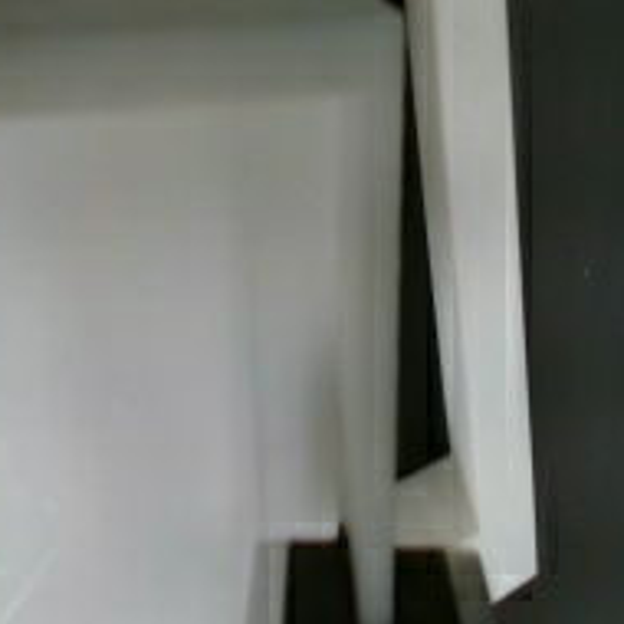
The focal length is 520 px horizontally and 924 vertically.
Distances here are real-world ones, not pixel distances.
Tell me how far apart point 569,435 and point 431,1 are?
124 mm

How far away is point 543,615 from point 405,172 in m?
0.146

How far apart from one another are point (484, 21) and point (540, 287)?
0.071 m

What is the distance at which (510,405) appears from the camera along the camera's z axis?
181 mm

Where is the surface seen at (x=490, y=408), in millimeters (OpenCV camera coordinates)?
(63, 19, 181)

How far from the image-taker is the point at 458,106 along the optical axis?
6.31 inches

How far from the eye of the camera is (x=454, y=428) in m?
0.197

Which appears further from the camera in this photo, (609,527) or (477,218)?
(609,527)

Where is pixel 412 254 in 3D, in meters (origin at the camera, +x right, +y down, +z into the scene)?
(0.034, -0.011, 0.175)

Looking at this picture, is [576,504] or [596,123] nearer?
[596,123]

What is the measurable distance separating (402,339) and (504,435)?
0.041 metres

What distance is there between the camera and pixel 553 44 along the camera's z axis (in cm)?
17.7

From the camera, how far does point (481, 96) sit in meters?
0.160

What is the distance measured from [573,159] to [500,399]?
57 millimetres

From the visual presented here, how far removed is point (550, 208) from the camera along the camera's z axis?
191 mm

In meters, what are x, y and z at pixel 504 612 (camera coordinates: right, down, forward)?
(0.086, 0.076, 0.231)

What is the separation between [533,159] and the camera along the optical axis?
0.186 metres

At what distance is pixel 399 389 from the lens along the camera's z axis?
18.8 cm

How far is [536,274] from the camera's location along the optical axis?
7.72 inches

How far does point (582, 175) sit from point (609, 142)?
0.037 feet

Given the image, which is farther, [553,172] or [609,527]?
[609,527]
